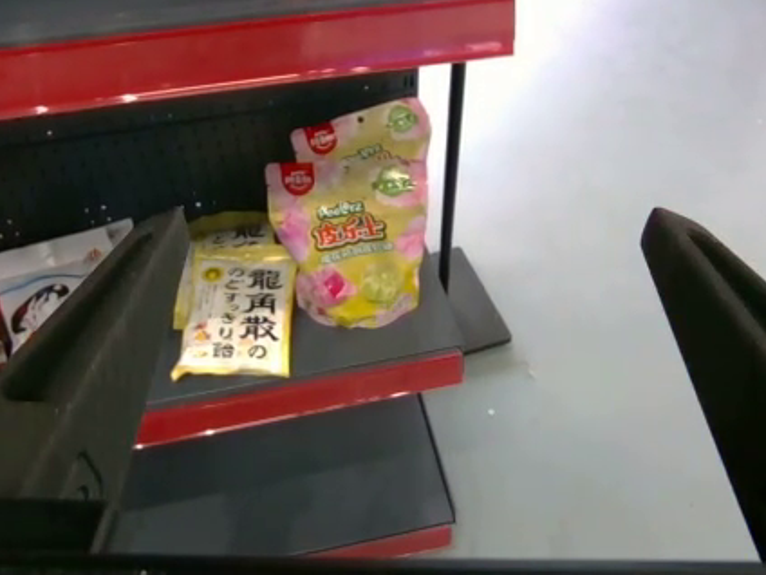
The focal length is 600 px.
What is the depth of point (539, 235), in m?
1.56
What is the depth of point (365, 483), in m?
0.98
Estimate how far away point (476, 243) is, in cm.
152.8
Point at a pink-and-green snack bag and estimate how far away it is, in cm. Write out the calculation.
Position in the image: (345, 210)
Edges: (287, 247), (424, 242)
Apparent size = sqrt((424 - 287)^2 + (247 - 242)^2) = 137 px
Physical size ≈ 15.1 cm
Depth = focal length * physical size / apparent size = 600 * 15.1 / 137 = 66.1 cm
